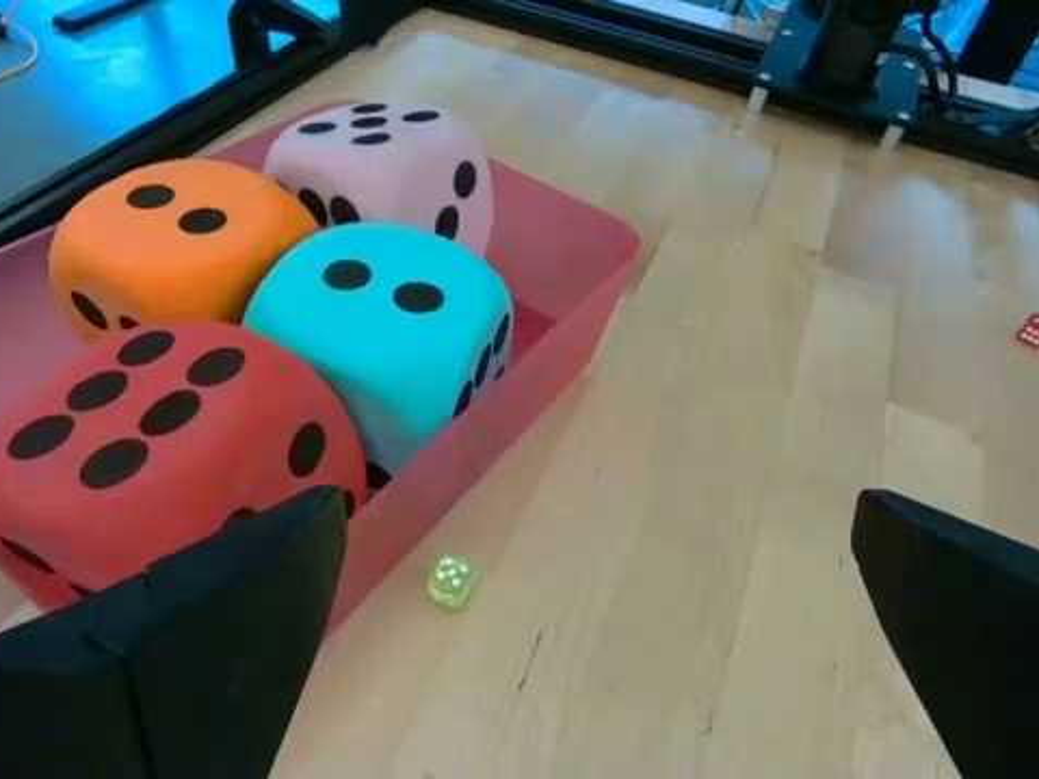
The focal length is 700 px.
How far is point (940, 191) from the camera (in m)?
0.48
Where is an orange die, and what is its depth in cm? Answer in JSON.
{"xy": [178, 278], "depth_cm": 23.2}
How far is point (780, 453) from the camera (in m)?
0.32
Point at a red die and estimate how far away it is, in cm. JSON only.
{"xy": [187, 425], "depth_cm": 18.2}
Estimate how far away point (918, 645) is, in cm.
9.1
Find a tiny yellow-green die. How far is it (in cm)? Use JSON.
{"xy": [451, 576], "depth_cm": 26.0}
